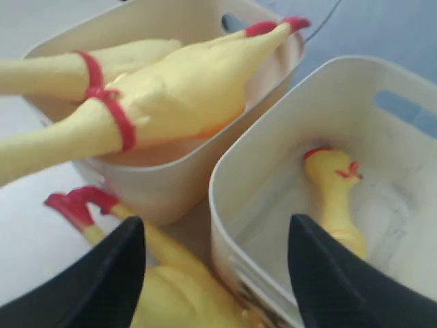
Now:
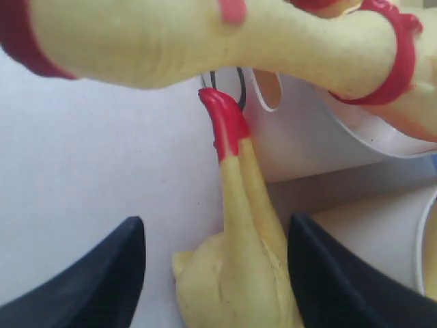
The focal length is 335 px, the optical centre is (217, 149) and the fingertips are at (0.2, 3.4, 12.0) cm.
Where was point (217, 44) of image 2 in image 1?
out of view
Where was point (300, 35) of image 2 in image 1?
[25, 148]
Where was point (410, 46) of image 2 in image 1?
[115, 106]
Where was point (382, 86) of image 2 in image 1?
[123, 134]
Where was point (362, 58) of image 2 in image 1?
[89, 131]
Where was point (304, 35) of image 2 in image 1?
[28, 146]
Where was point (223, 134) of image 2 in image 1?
[73, 219]
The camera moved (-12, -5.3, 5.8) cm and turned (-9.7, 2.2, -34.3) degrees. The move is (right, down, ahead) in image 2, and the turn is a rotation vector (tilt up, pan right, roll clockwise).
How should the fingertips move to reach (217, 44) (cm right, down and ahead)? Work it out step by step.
In image 1: out of view, so can't triangulate
Estimated depth ≈ 10.7 cm
Right of the camera = (x - centre x) × depth / focal length = (217 - 217) × 10.7 / 335 = 0.0 cm
Down from the camera = (y - centre y) × depth / focal length = (44 - 149) × 10.7 / 335 = -3.4 cm
From the fingertips = (right, down, depth) - fingertips = (0.0, -3.4, 10.7) - (0.2, 3.4, 12.0) = (-0.2, -6.8, -1.3) cm
Would closing now pinch that exact spot? no
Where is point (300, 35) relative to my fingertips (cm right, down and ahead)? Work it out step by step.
In image 1: (25, 148)
Lens distortion: small
Corrected for the turn = (25, 148) rotated by (9.7, -2.2, 34.3) degrees = (53, -27)
Disparity in x = 53 - 300 = -247 px
Pixels from centre = 53 - 217 = -164 px
Depth = (focal length × move right - pixels from centre × move ahead) / disparity = (335 × (-12) - (-164) × 5.8) / (-247) = (-4020 - (-951.2)) / (-247) = -3068.8 / (-247) = 12.4 cm
Right of the camera = (x - centre x) × depth / focal length = (300 - 217) × 12.4 / 335 = 3.1 cm
Down from the camera = (y - centre y) × depth / focal length = (35 - 149) × 12.4 / 335 = -4.2 cm
From the fingertips = (right, down, depth) - fingertips = (3.1, -4.2, 12.4) - (0.2, 3.4, 12.0) = (2.9, -7.6, 0.4) cm
Would closing now pinch that exact spot? no
